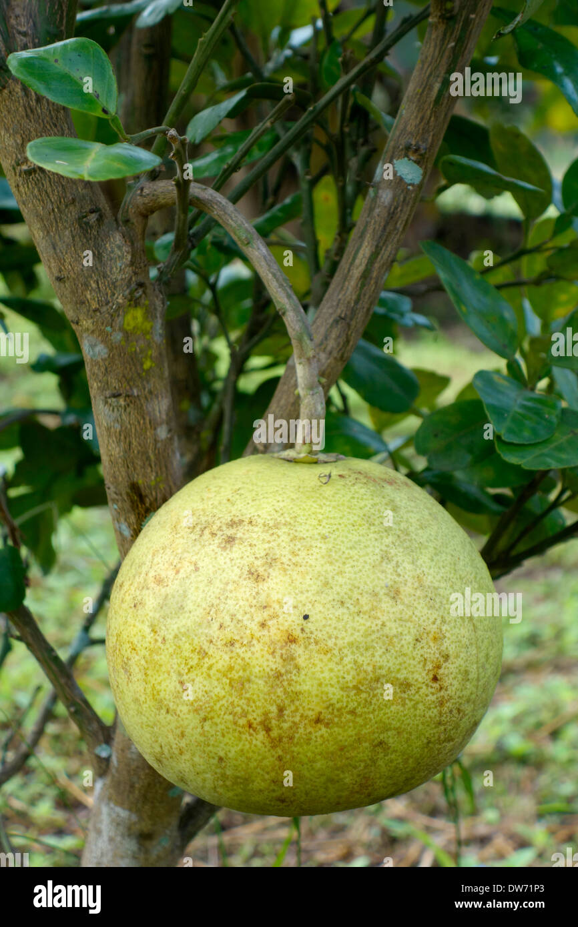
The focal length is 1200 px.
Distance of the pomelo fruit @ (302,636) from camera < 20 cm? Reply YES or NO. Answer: NO
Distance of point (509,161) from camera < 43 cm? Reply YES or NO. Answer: NO
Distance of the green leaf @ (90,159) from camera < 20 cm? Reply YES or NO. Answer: NO
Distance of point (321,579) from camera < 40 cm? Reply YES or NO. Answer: NO
